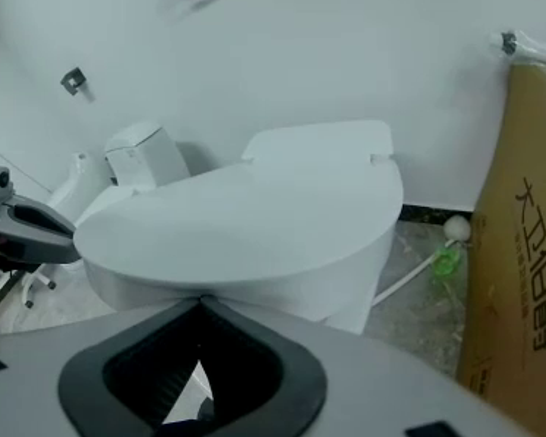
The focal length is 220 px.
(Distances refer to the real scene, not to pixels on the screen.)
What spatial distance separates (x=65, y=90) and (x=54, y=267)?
1.52 m

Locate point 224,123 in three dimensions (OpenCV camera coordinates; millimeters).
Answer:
(-190, -400, 868)

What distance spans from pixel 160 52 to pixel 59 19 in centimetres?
80.8

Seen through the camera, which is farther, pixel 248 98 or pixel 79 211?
pixel 79 211

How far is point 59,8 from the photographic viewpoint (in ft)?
1.55

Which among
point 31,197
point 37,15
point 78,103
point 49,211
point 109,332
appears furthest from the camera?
point 31,197

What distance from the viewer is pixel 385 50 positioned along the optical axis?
0.48 m

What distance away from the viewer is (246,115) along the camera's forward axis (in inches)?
31.33

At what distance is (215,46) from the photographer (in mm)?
595

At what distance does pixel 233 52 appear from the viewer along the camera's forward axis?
0.60 meters

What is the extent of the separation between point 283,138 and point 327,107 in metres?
0.20

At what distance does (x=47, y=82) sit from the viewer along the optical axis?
100.4cm

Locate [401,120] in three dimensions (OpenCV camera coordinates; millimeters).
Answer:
(398, -271, 621)

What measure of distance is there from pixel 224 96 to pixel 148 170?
0.43m

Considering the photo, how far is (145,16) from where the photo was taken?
1.732 feet

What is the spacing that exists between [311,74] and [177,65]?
520mm

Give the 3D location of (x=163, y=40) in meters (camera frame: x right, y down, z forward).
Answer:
(-0.374, -0.680, 0.605)

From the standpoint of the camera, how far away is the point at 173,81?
29.78 inches

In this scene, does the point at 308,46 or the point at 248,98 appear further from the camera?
the point at 248,98

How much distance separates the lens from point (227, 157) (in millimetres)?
1030

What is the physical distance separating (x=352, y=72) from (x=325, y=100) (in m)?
0.12

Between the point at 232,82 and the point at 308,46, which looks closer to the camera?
the point at 308,46

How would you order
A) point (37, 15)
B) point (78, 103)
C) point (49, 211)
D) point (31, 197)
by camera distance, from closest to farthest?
point (49, 211), point (37, 15), point (78, 103), point (31, 197)
